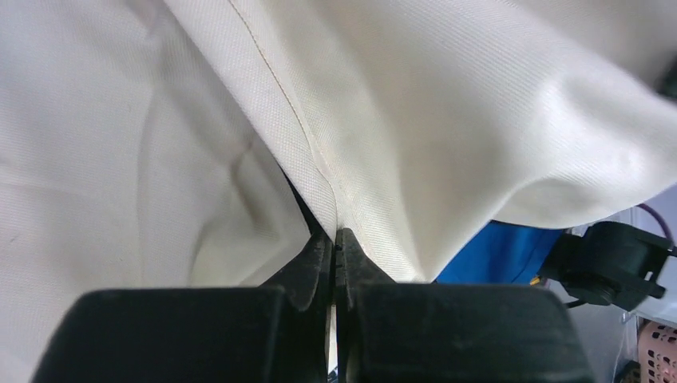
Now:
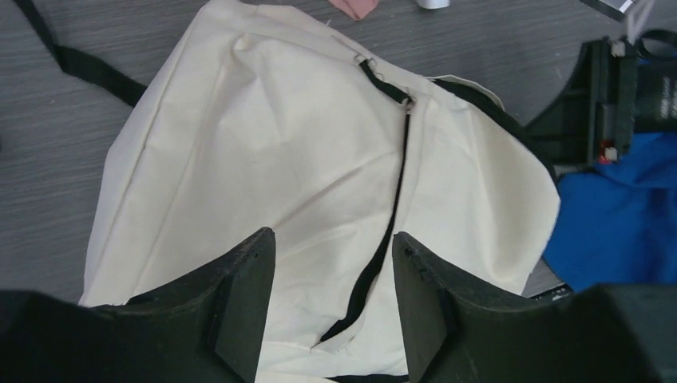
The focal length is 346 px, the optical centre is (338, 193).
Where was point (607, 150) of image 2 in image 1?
moved
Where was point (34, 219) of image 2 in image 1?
out of view
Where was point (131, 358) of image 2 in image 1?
on the gripper
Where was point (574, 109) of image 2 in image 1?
moved
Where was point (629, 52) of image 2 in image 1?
moved
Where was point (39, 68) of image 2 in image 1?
out of view
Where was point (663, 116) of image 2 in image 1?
moved
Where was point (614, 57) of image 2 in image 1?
moved
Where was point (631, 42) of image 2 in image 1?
moved
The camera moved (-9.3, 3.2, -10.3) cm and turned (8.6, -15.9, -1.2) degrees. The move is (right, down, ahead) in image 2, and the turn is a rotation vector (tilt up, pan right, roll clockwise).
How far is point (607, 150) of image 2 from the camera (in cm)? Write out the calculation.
Match in image 1: it moved, so can't triangulate
Depth ~ 28.3 cm
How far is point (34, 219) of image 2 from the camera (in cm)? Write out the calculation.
Match in image 1: out of view, so can't triangulate
Depth ~ 32.5 cm
